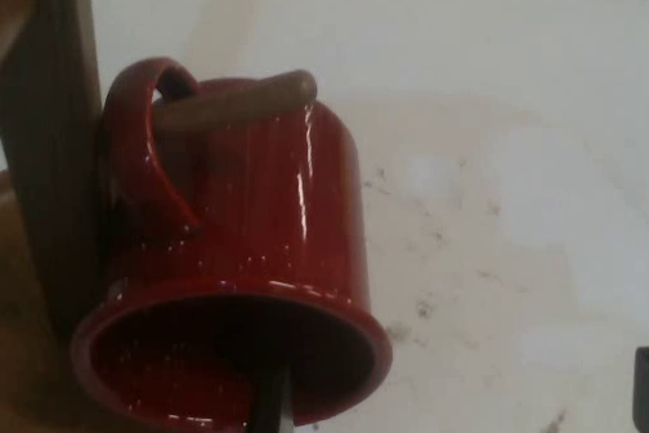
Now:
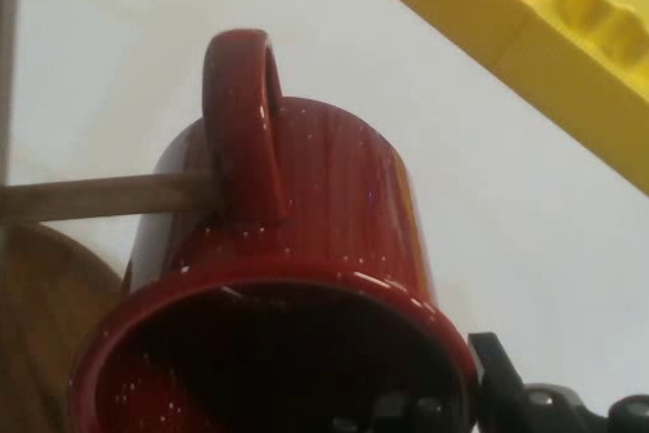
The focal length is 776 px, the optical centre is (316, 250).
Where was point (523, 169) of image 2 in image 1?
[604, 38]
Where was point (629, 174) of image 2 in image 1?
out of view
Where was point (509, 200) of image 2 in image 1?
[591, 72]
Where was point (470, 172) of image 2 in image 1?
[547, 49]
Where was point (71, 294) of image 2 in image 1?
hidden
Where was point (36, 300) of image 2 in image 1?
hidden
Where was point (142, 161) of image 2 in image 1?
hidden
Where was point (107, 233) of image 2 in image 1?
hidden
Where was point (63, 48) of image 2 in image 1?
out of view
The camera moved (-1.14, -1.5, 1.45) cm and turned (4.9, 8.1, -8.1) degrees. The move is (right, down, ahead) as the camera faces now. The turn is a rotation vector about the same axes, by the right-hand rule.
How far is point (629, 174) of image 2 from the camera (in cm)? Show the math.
Same point in image 1: out of view, so can't triangulate
Depth by eye ≈ 82.1 cm
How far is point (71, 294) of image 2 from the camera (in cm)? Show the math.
Same point in image 1: hidden, so can't triangulate
Depth by eye ≈ 32.2 cm
